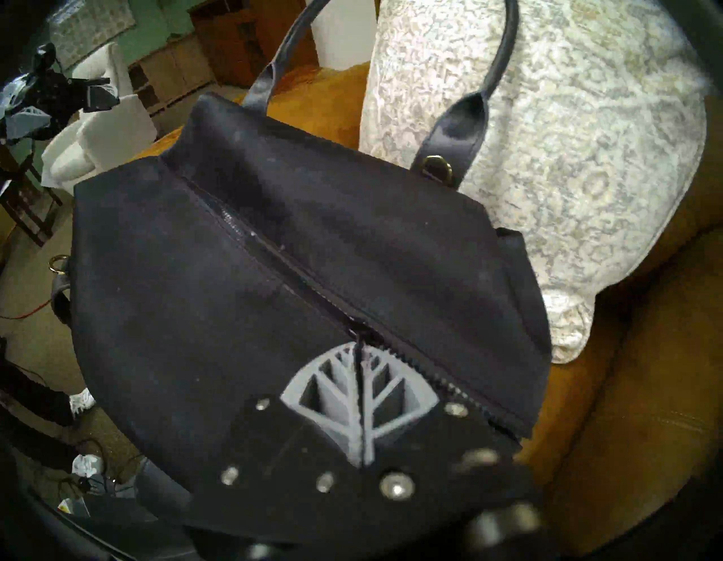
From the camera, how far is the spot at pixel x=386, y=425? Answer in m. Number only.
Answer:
0.068
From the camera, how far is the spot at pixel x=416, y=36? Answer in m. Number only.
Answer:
0.221
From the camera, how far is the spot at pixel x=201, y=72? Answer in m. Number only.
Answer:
2.937
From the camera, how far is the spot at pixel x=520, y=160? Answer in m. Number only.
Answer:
0.187
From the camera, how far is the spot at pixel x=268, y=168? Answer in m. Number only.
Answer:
0.168
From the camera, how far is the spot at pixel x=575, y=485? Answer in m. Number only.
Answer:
0.202
